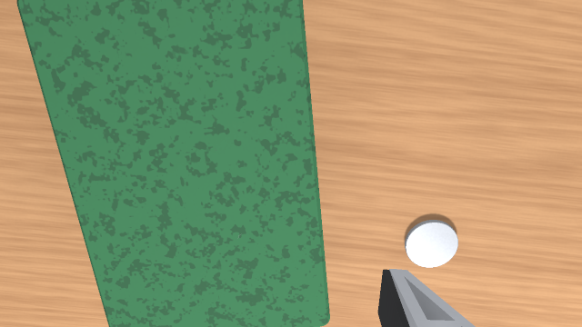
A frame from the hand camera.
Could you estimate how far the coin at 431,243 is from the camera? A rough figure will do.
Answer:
Around 18 centimeters.
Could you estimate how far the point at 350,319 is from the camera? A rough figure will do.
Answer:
Around 19 centimeters.
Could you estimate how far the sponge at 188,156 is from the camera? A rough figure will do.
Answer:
Around 14 centimeters.
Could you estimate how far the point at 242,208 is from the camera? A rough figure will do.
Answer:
Around 14 centimeters.
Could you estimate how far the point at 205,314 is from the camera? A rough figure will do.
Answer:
Around 16 centimeters.
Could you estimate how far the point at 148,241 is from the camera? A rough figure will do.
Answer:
Around 15 centimeters.
